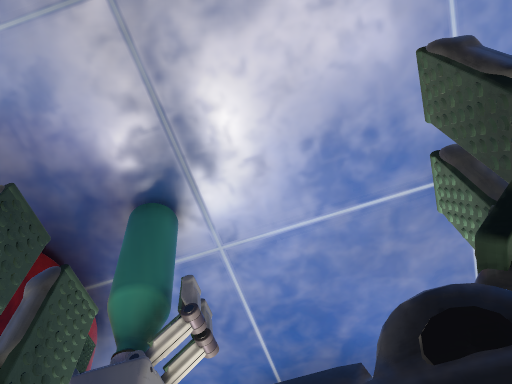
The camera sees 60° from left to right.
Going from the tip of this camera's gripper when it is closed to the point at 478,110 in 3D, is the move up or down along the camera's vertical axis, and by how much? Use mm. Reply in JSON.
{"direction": "up", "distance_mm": 17}

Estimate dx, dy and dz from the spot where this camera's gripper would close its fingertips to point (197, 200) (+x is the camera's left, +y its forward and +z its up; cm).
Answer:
(6.5, 40.6, -0.9)

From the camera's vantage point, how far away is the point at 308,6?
439 mm

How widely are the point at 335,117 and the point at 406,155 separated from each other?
0.102 meters

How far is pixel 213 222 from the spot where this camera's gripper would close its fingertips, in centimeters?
42.7

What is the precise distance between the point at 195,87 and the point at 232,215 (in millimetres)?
164

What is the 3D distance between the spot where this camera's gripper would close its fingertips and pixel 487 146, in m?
0.066

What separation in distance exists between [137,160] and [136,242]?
0.327 feet

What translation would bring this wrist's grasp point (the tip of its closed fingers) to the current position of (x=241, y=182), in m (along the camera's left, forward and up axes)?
(0.012, 0.398, 0.012)

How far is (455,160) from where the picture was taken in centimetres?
11.6

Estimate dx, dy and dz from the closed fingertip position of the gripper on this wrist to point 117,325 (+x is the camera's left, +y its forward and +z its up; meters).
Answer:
(0.116, 0.261, -0.117)

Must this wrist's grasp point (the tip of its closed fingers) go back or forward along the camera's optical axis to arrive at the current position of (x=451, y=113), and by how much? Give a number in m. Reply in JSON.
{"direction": "back", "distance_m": 0.027}

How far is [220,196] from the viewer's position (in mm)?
535

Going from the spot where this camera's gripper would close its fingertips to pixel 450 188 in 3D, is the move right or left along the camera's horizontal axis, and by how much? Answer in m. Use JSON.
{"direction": "right", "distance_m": 0.058}

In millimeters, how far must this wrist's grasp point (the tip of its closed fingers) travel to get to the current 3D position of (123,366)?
256

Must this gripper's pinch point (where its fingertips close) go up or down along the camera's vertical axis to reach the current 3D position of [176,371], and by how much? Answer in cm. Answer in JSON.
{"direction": "down", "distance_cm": 14.5}

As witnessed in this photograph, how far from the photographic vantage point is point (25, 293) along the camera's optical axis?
0.422 ft

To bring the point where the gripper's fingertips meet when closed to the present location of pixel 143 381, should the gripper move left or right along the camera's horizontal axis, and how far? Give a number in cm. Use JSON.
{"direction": "left", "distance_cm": 7.4}

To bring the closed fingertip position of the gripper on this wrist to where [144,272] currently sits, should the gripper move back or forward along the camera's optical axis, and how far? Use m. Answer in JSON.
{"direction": "forward", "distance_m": 0.295}

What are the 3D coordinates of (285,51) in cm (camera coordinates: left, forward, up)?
(-3.1, 45.8, 14.6)
